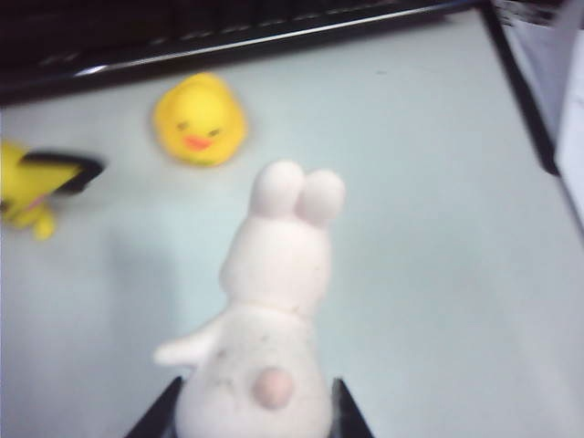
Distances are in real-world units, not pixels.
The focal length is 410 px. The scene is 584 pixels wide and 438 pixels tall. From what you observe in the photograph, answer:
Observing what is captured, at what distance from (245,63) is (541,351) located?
24.0 centimetres

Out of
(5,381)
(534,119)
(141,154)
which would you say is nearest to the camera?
(5,381)

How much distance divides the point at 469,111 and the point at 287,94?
13.4 cm

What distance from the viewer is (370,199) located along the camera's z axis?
24.1 centimetres

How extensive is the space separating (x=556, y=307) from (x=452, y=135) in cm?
12.5

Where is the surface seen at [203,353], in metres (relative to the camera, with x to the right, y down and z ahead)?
(-0.021, 0.028, 0.088)

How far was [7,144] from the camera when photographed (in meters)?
0.15

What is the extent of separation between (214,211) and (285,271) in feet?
0.41

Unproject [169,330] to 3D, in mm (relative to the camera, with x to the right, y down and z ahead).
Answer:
(-57, 49, 182)

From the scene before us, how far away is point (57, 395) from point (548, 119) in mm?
346

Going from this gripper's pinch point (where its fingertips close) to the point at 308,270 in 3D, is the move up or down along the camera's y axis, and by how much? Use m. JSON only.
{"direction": "up", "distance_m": 0.026}

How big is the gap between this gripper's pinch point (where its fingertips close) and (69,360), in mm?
112

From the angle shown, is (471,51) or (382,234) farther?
(471,51)

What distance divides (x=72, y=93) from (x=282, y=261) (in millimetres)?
185

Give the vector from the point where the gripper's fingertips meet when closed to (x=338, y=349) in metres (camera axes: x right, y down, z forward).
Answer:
(0.028, 0.024, 0.104)

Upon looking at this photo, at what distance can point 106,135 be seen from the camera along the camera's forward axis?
0.21m

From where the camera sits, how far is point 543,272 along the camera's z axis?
0.25m

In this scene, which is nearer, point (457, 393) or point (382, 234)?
point (457, 393)

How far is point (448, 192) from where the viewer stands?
0.851 feet

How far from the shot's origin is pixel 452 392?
20.6 cm

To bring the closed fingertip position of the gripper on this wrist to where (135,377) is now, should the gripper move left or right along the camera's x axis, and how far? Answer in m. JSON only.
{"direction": "left", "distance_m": 0.058}

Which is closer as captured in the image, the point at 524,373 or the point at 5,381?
the point at 5,381

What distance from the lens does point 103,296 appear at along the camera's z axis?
18.1 centimetres

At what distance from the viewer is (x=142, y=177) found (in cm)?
20.9

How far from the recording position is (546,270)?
0.833 feet

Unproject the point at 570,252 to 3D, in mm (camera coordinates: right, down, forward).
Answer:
(173, 21, 266)

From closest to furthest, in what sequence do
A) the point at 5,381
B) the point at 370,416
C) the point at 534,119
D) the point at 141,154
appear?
the point at 5,381, the point at 370,416, the point at 141,154, the point at 534,119
